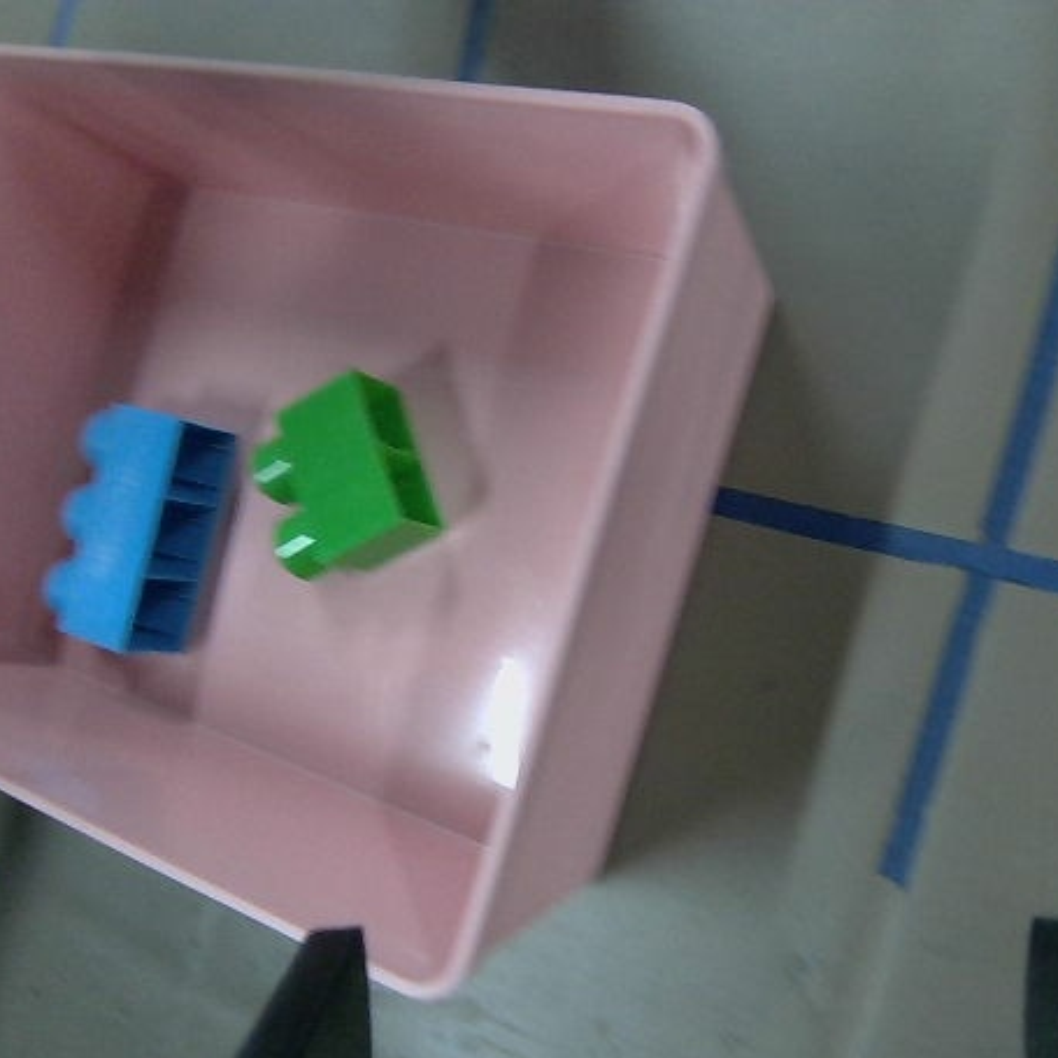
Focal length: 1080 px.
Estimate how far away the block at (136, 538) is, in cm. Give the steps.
True span ≈ 9.2 cm
Edge pixels: (108, 646), (169, 417)
Apparent span = √((169 - 108)² + (646 - 417)²) = 237 px
Distance = focal length × true span / apparent span = 1080 × 9.2 / 237 = 41.9 cm
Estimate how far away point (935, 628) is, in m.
0.34
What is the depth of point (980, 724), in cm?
33.0
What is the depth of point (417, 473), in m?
0.41
